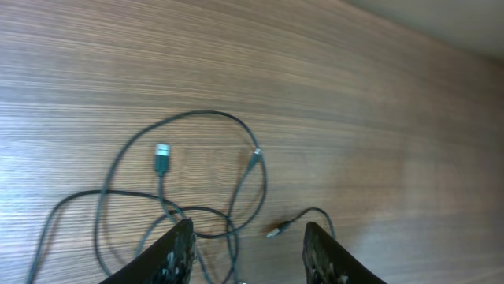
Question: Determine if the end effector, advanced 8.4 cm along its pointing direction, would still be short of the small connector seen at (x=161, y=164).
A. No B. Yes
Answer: B.

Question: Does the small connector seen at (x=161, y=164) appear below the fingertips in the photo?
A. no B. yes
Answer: A.

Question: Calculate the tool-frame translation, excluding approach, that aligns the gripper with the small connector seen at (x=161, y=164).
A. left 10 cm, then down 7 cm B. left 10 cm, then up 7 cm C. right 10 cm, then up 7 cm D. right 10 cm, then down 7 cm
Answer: A.

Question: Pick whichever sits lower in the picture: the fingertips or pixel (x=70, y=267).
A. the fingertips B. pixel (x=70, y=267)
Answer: B.

